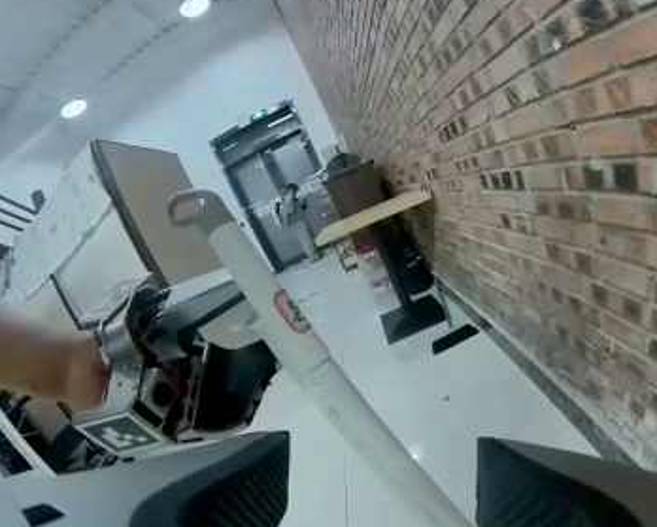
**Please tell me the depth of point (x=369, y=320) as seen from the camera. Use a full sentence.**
Seen from the camera, point (x=369, y=320) lies at a depth of 201cm.

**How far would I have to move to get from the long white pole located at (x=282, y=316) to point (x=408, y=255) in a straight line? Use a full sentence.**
The real-world distance between the long white pole located at (x=282, y=316) and point (x=408, y=255) is approximately 205cm.

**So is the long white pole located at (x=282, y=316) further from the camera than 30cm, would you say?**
no

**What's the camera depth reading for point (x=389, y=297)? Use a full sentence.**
The distance from the camera to point (x=389, y=297) is 202cm.

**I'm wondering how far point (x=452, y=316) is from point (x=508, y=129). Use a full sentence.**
The actual distance between point (x=508, y=129) and point (x=452, y=316) is close to 119cm.

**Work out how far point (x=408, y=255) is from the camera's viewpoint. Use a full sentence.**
The distance from the camera to point (x=408, y=255) is 211cm.

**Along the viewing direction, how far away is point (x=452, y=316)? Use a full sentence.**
In camera coordinates, point (x=452, y=316) has a depth of 150cm.

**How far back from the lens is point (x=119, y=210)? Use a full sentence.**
The estimated depth of point (x=119, y=210) from the camera is 145cm.

